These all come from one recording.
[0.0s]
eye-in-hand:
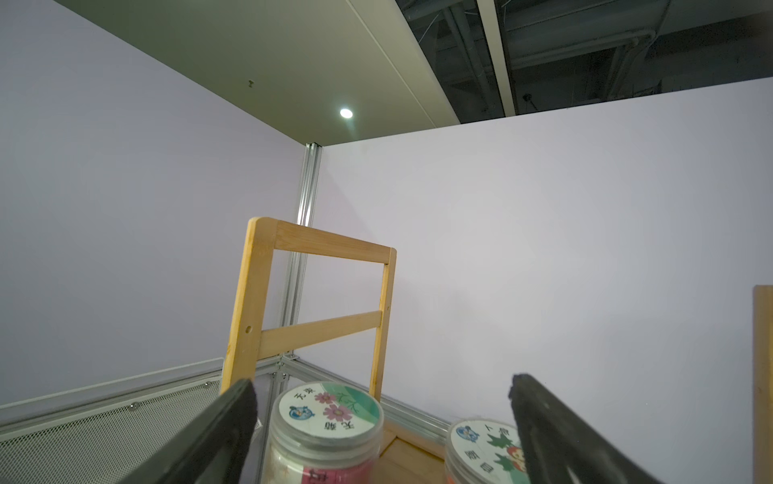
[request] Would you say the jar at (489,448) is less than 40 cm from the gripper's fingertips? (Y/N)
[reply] Y
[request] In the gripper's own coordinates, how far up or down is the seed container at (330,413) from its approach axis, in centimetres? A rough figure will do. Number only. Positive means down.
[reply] 11
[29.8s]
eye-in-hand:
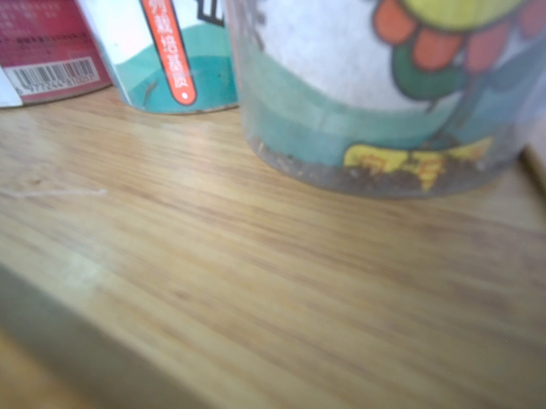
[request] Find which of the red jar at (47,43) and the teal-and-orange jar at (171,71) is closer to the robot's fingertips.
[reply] teal-and-orange jar
